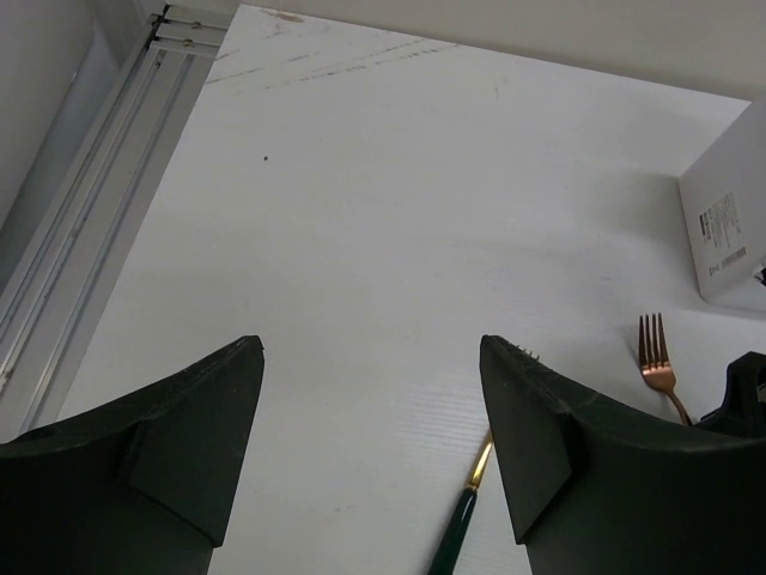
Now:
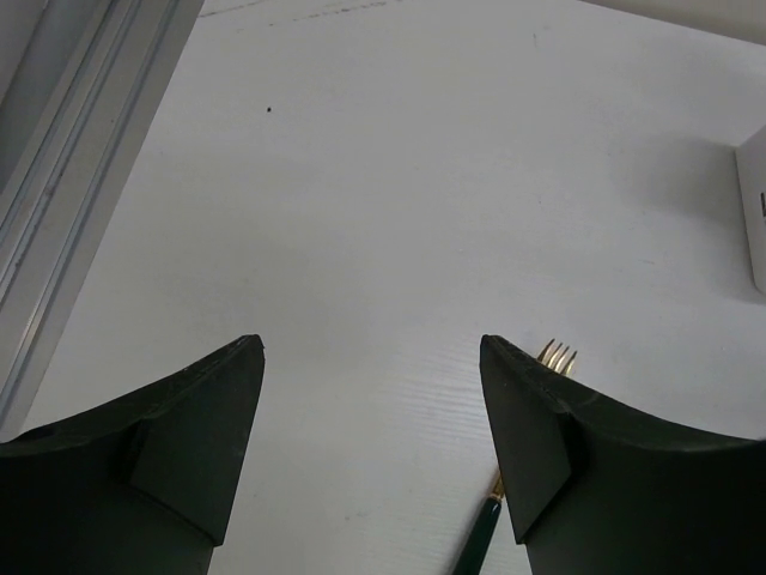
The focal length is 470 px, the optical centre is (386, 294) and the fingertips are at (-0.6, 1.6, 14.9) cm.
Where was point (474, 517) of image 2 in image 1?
[451, 509]
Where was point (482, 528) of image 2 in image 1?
[458, 521]
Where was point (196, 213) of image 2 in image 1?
[202, 250]
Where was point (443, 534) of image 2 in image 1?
[422, 528]
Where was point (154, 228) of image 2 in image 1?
[166, 262]
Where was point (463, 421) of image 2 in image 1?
[441, 421]
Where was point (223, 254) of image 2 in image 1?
[225, 285]
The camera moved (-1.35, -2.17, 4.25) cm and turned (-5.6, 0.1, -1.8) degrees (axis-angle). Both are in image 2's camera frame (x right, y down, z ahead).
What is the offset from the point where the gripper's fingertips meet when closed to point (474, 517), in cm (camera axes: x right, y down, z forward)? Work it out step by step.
Same point in image 1: (451, 509)
Lens distortion: small
With the camera's turn undone = (451, 509) rotated by (5.6, -0.1, 1.8) degrees = (442, 457)
Disparity in y = 457 - 517 = -60 px
Pixels from centre = 457 - 294 = 163 px
Depth = (focal length * move down - pixels from centre * move ahead) / disparity = (470 * (-2.17) - 163 * 4.25) / (-60) = (-1019.9 - 692.75) / (-60) = -1712.65 / (-60) = 28.5 cm
Right of the camera = (x - centre x) * depth / focal length = (474 - 386) * 28.5 / 470 = 5.3 cm
Down from the camera = (y - centre y) * depth / focal length = (517 - 294) * 28.5 / 470 = 13.5 cm
From the fingertips = (right, down, depth) - fingertips = (5.3, 13.5, 28.5) - (-0.6, 1.6, 14.9) = (5.9, 11.9, 13.6) cm
Would the fingertips close on that exact spot? no
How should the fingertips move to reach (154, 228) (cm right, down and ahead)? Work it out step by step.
Same point in image 1: (166, 262)
Lens distortion: small
With the camera's turn undone = (166, 262) rotated by (5.6, -0.1, 1.8) degrees = (164, 208)
Disparity in y = 208 - 228 = -20 px
Pixels from centre = 208 - 294 = -86 px
Depth = (focal length * move down - pixels from centre * move ahead) / disparity = (470 * (-2.17) - (-86) * 4.25) / (-20) = (-1019.9 - (-365.5)) / (-20) = -654.4 / (-20) = 32.7 cm
Right of the camera = (x - centre x) * depth / focal length = (154 - 386) * 32.7 / 470 = -16.1 cm
Down from the camera = (y - centre y) * depth / focal length = (228 - 294) * 32.7 / 470 = -4.6 cm
From the fingertips = (right, down, depth) - fingertips = (-16.1, -4.6, 32.7) - (-0.6, 1.6, 14.9) = (-15.5, -6.2, 17.8) cm
Would the fingertips close on that exact spot? no
